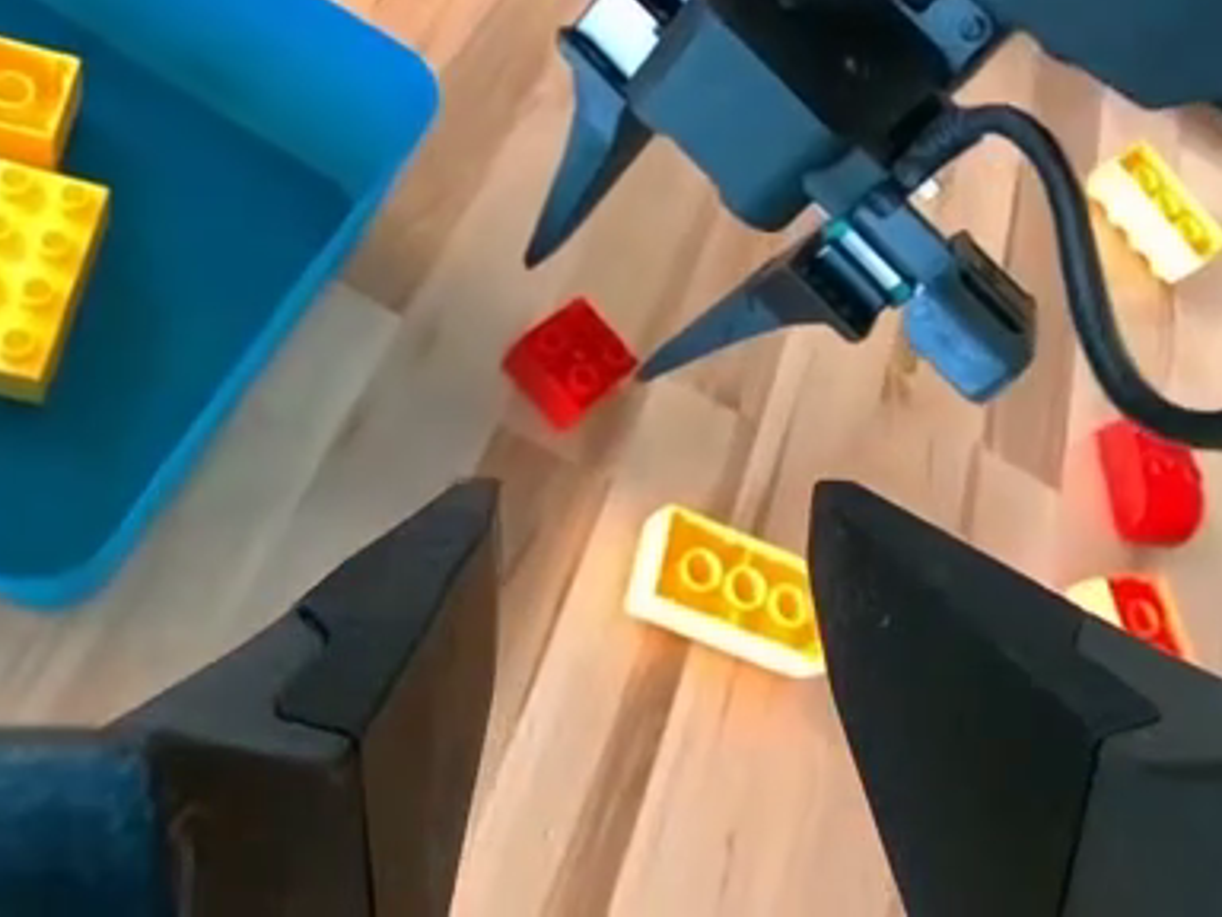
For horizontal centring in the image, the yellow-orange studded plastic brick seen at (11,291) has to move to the right.
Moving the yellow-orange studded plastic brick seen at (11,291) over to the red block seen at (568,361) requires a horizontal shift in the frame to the right.
